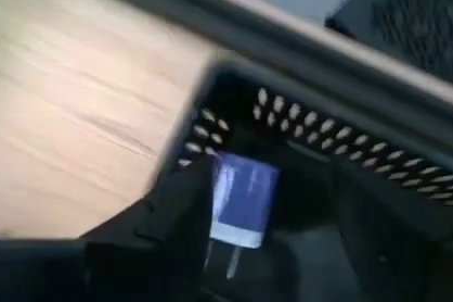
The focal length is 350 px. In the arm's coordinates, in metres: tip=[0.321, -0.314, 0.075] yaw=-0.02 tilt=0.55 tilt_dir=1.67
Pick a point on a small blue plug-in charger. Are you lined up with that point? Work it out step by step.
Small blue plug-in charger: pixel (243, 199)
Where the gripper would land: (269, 170)
Error right in the image ≈ -0.010 m
Error up in the image ≈ -0.011 m
Image right, in the arm's axes = (cos(yaw), sin(yaw)) = (cos(-0.02), sin(-0.02)) = (1.000, -0.020)
Image up, in the arm's axes = (-sin(yaw), cos(yaw)) = (0.020, 1.000)
Move = error right · image right + error up · image up = -0.010 · (1.000, -0.020) + (-0.011) · (0.020, 1.000) = (-0.010, -0.011) m
Target = tip + move = (0.321, -0.314) + (-0.010, -0.011) = (0.311, -0.325) m
Distance to move = √((-0.010)² + (-0.011)²) = 0.015 m
Lined up (within 0.02 m)? 0.015 < 0.02, so yes
